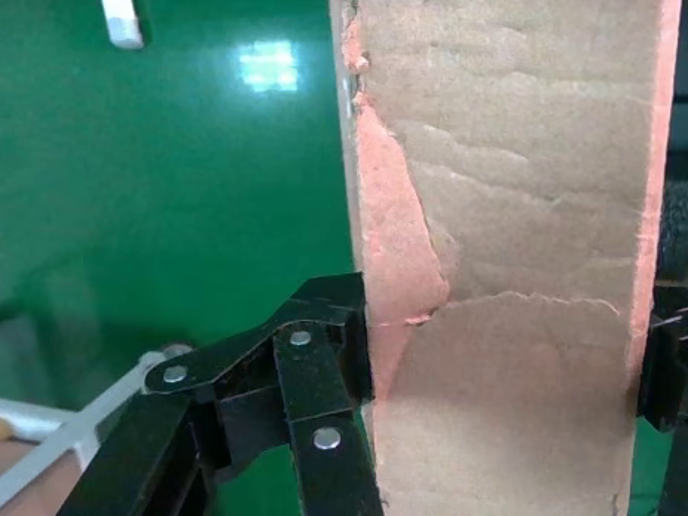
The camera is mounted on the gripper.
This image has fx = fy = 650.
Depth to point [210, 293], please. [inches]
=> 68.6 inches
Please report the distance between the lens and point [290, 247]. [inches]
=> 62.0 inches
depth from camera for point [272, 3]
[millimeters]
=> 1306 millimeters
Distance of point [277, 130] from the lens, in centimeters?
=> 143.9 centimeters
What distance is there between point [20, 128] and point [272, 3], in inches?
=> 32.0 inches
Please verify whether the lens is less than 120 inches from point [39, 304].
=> Yes
